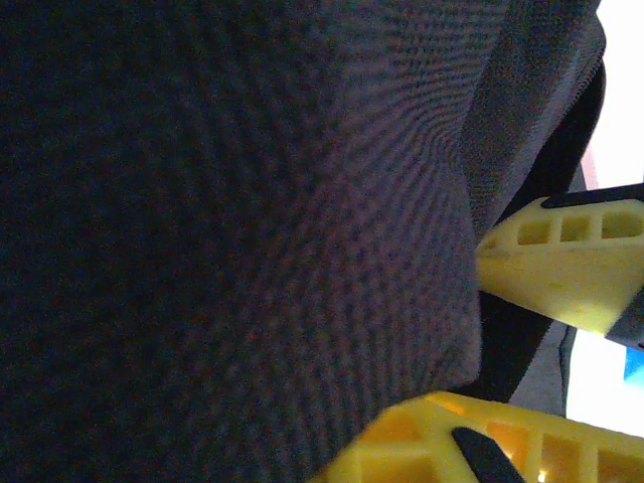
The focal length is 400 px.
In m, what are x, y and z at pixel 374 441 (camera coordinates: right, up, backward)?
(0.008, -0.032, -0.062)

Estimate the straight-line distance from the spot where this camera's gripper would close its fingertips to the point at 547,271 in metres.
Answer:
0.09

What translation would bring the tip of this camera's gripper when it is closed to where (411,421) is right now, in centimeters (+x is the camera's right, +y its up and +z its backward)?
(1.3, 0.3, 2.6)

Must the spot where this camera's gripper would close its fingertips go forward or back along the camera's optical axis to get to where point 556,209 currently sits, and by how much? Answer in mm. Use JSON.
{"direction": "forward", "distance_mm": 37}

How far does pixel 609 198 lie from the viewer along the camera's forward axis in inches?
4.81

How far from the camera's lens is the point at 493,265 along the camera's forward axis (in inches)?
5.44

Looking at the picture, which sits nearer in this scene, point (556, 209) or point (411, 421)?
point (411, 421)

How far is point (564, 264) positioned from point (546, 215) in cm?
1.7

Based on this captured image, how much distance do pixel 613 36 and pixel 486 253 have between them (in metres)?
0.69

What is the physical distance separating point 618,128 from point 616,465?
697mm

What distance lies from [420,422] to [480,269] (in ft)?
0.29

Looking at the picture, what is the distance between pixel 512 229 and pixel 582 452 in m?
0.07

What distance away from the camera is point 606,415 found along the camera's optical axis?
0.61 meters

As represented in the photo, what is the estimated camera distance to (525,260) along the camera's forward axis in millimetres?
130

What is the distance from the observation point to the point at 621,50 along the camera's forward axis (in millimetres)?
602

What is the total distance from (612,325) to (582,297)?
1.9cm

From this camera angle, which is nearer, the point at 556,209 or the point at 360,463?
the point at 360,463

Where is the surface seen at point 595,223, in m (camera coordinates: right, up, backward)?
(0.083, 0.005, -0.120)

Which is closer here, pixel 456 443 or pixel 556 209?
pixel 456 443

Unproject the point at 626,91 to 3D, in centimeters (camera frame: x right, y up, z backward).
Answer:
(46.5, 22.7, -60.0)

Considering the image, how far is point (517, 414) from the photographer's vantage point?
92 mm

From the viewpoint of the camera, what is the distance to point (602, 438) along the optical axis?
3.26 inches

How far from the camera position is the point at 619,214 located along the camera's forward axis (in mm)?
117

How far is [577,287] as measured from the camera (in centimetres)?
13.0
